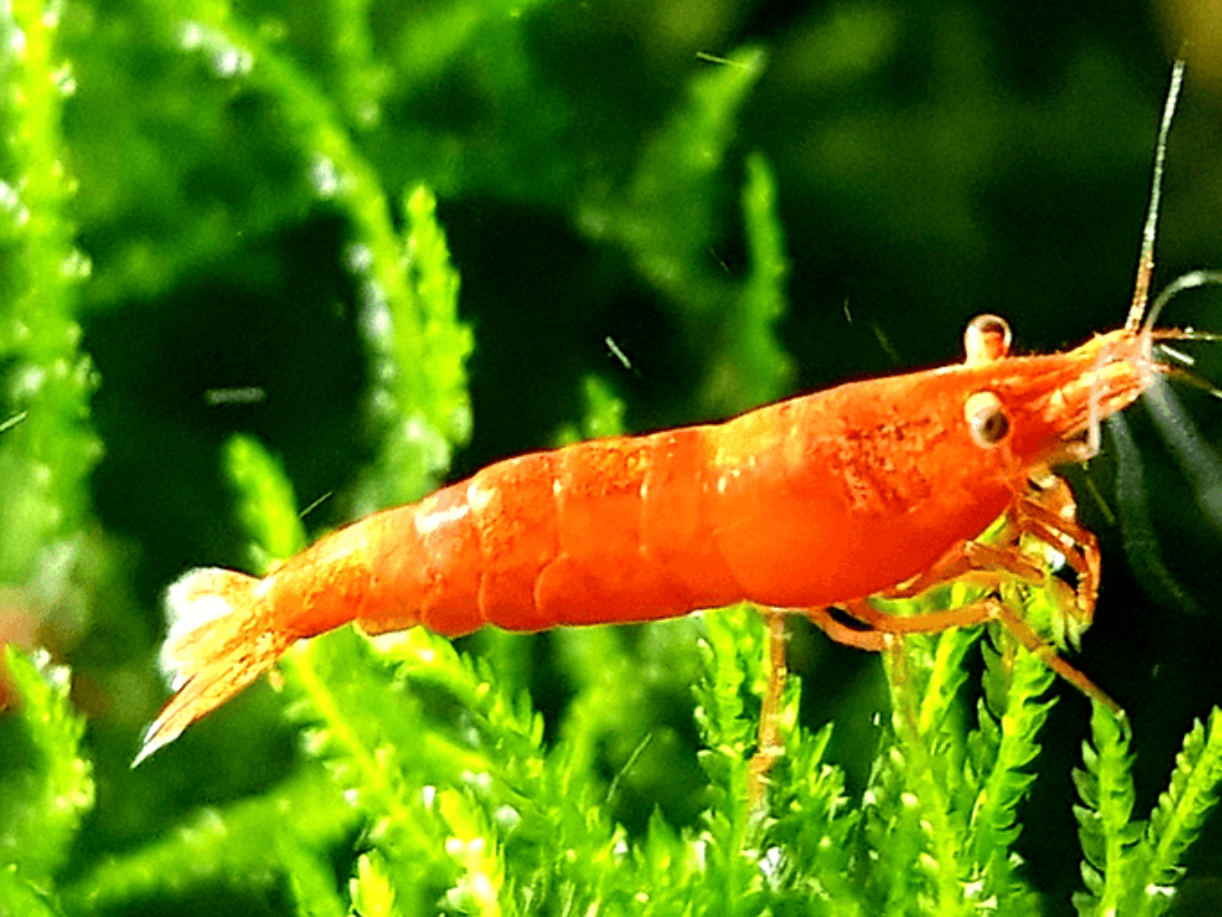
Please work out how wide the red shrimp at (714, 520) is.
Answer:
0.4 centimetres
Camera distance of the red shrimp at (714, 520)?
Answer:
3.5 centimetres
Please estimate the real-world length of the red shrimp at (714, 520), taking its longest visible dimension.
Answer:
2.4 centimetres
